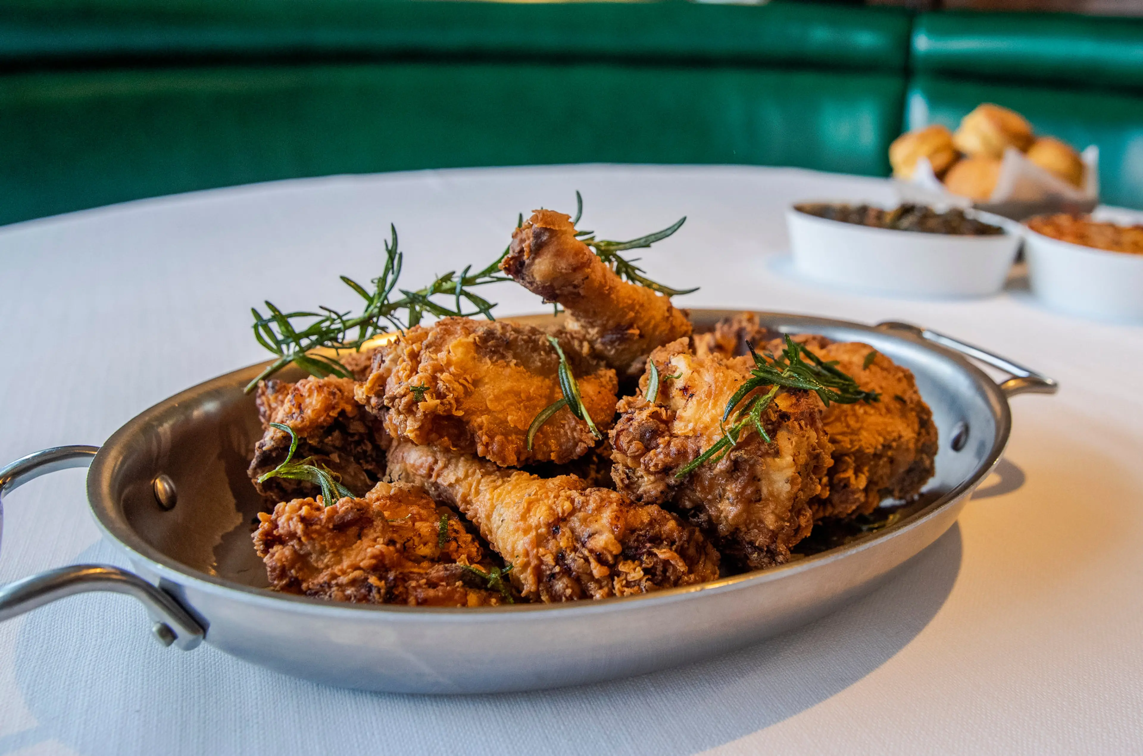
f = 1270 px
The rosemary sprig near 371,315 is at a depth of 51 cm.
Seen from the camera, the basket of bread rolls lies at a depth of 101 cm.
From the pan rim near 567,609 to the basket of bread rolls near 994,167 it is 75 cm.
The scene depth at the pan rim is 39 cm.
The distance between the camera and the fried chicken piece near 560,528 comes out to 43 cm.
Straight-line distance, the rosemary sprig near 371,315 to the bread roll near 992,131: 70 cm.
